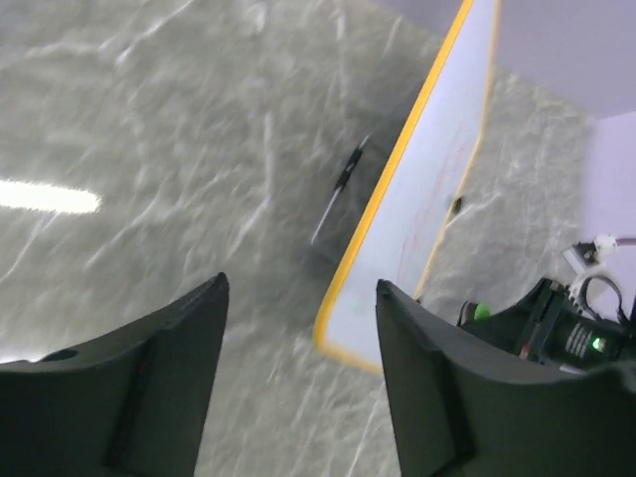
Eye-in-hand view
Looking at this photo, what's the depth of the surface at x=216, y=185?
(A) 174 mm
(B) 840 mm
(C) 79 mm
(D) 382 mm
D
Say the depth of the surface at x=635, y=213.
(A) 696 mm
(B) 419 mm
A
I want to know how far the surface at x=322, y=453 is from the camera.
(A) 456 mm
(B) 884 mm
A
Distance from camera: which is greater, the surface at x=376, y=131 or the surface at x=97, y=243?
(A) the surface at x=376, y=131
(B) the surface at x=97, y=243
A
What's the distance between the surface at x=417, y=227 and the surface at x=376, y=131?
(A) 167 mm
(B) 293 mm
A
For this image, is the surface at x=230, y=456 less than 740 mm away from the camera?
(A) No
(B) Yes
B
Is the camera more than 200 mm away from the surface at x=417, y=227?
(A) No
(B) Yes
B
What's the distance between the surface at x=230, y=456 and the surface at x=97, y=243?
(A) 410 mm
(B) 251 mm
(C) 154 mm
B
